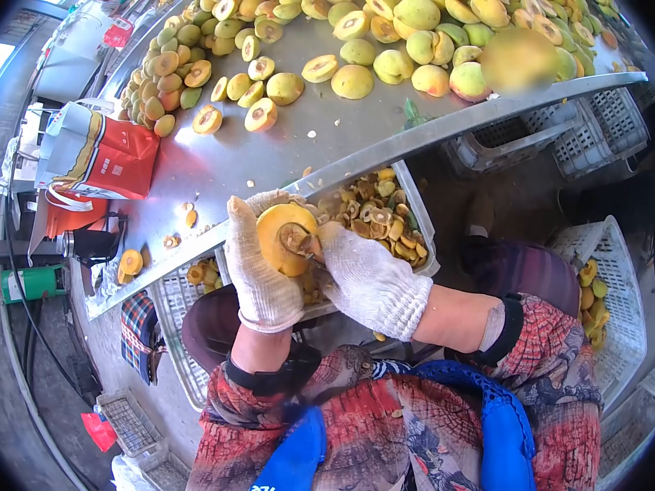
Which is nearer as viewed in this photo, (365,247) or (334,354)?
(365,247)

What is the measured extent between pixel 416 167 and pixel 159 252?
703 mm

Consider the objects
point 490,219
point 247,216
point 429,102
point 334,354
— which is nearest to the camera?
point 247,216

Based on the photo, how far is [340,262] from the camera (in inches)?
8.50

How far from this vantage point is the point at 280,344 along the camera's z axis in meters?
0.242

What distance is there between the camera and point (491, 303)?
7.80 inches

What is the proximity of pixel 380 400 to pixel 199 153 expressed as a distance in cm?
50.8

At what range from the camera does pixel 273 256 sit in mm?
225

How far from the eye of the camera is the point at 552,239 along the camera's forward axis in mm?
515

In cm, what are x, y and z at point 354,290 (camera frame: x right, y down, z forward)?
(2.4, 3.9, 21.4)

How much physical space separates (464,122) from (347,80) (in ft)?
0.575

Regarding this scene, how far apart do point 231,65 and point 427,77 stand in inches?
16.64

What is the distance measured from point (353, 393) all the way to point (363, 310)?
0.364ft

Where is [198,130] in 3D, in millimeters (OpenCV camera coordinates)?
(-235, -211, 382)

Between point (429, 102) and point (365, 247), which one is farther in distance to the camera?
point (429, 102)

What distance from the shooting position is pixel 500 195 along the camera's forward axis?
1.931ft

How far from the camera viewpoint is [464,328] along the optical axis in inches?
7.22

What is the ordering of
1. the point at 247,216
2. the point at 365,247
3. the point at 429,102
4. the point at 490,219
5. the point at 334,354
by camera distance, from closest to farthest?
1. the point at 247,216
2. the point at 365,247
3. the point at 429,102
4. the point at 334,354
5. the point at 490,219

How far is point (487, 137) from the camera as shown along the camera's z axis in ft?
1.976

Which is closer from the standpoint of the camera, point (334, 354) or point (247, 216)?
point (247, 216)

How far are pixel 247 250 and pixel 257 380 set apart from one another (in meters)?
0.146

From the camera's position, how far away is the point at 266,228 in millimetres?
215

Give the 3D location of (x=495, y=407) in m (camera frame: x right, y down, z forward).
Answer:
(0.138, 0.131, 0.137)
